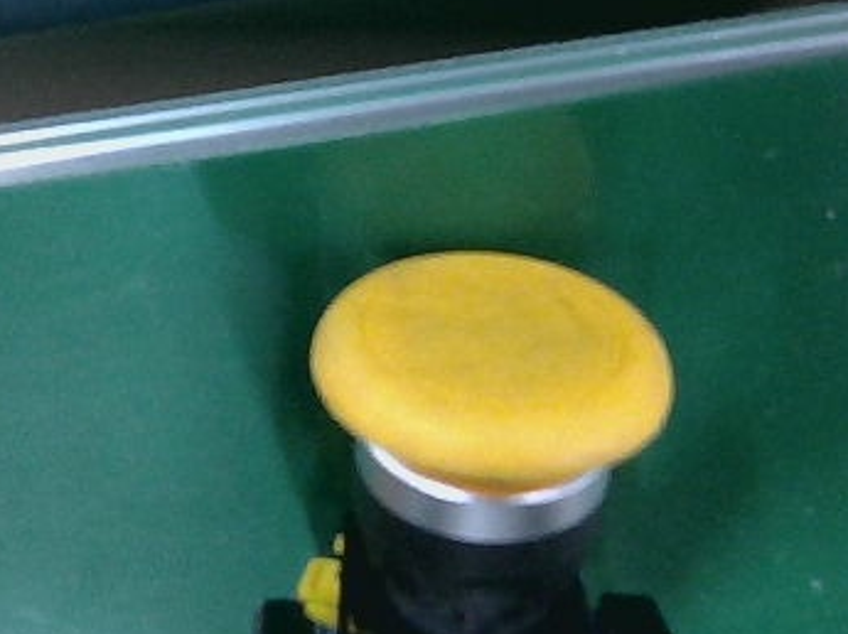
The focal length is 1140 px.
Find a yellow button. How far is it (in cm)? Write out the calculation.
Location: (490, 367)
Opposite edges: (313, 373), (669, 373)
Apparent span = 669 - 313 = 356 px
Physical span: about 4.0 cm
Depth = focal length * physical span / apparent span = 1140 * 4.0 / 356 = 12.8 cm
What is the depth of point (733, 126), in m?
0.136
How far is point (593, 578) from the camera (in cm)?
15.7
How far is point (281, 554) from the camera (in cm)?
15.6
